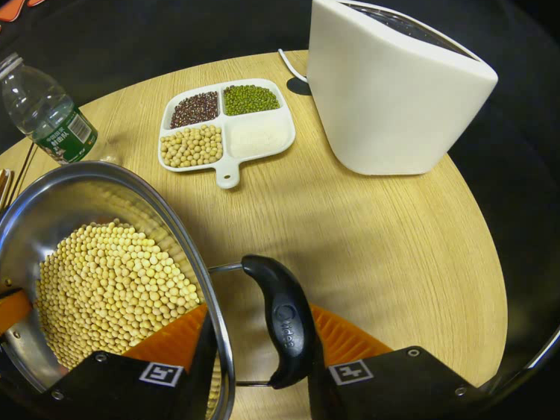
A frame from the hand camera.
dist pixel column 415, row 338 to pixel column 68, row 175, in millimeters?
~332 millimeters

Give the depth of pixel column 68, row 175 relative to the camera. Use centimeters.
Pixel column 68, row 175 sits about 13.4 centimeters away.

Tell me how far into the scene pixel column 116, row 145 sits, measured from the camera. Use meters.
0.259 meters from the camera.

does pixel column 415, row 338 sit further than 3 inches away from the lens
yes

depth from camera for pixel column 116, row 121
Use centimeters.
Roughly 28.3 centimeters from the viewpoint.

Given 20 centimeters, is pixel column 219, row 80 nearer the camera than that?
no

